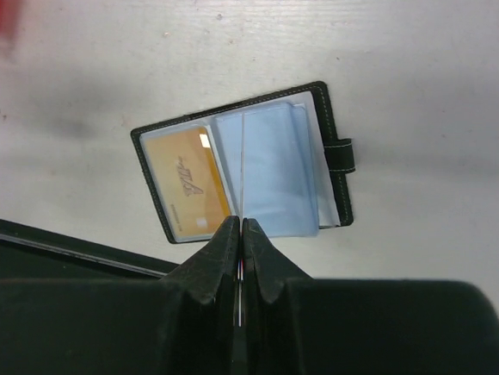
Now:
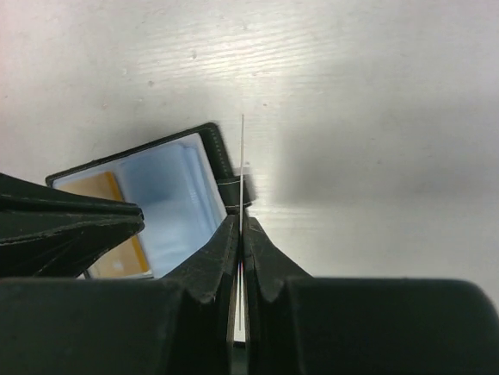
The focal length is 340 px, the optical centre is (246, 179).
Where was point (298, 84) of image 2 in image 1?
[378, 42]
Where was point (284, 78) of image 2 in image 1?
[364, 32]
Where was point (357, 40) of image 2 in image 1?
[454, 3]
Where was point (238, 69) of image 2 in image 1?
[317, 15]
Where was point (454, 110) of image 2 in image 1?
out of view
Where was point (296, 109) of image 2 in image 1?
[370, 68]
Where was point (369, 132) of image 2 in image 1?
[441, 103]
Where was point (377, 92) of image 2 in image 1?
[460, 63]
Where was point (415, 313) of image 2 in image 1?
on the gripper
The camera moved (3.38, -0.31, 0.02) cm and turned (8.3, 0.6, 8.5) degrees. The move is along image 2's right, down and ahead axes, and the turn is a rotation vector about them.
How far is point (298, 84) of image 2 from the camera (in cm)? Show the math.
Match in image 1: (378, 42)
Lens distortion: small
With the camera's turn undone = (378, 42) rotated by (-8.3, -0.6, -8.5) degrees = (351, 80)
Parallax in x = 351 - 298 = 53 px
Pixels from centre = 351 - 246 = 105 px
Depth = (focal length * move right - pixels from centre * move ahead) / parallax = (340 * 3.38 - 105 * 0.02) / 53 = (1149.2 - 2.1) / 53 = 1147.1 / 53 = 21.6 cm
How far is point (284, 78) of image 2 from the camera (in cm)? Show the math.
Match in image 1: (364, 32)
Lens distortion: small
With the camera's turn undone = (364, 32) rotated by (-8.3, -0.6, -8.5) degrees = (336, 73)
Parallax in x = 336 - 284 = 52 px
Pixels from centre = 336 - 246 = 90 px
Depth = (focal length * move right - pixels from centre * move ahead) / parallax = (340 * 3.38 - 90 * 0.02) / 52 = (1149.2 - 1.8) / 52 = 1147.4 / 52 = 22.1 cm
